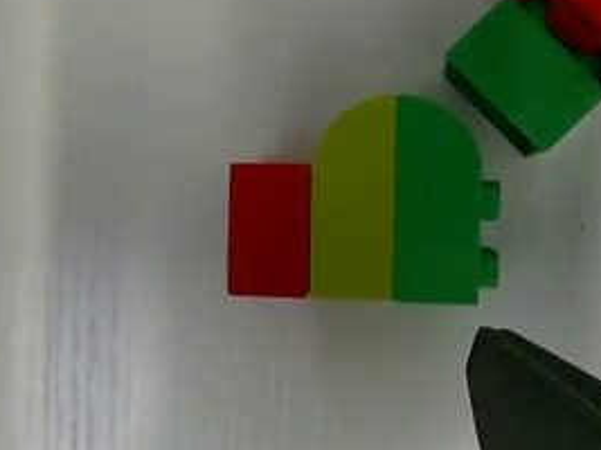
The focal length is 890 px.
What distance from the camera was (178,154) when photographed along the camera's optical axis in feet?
0.789

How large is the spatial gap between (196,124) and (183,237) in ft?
0.101

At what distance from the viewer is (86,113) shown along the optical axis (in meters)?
0.244

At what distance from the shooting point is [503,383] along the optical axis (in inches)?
5.36

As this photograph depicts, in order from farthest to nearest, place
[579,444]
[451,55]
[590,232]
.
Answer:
[590,232] > [451,55] > [579,444]

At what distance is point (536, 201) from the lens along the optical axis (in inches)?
9.02

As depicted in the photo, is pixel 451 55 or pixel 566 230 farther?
pixel 566 230

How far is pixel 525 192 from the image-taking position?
0.229m

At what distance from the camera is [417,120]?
203 mm

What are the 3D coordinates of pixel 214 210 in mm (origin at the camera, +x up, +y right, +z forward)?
(4, -23, 240)

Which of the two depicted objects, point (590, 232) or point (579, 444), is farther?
point (590, 232)

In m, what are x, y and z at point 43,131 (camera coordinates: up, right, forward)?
(0.026, -0.072, 0.245)

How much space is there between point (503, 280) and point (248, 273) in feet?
0.222

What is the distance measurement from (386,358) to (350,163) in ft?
0.193

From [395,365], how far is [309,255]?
0.047 meters

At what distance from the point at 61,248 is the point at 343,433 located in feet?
0.304

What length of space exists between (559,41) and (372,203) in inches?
2.13

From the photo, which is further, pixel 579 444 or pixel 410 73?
pixel 410 73

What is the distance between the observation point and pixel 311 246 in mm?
206

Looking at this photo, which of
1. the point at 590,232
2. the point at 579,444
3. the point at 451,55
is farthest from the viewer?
the point at 590,232

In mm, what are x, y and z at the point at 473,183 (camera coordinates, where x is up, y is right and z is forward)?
(9, 38, 202)

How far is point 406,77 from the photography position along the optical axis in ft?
0.763

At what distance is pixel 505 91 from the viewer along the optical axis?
0.200 meters
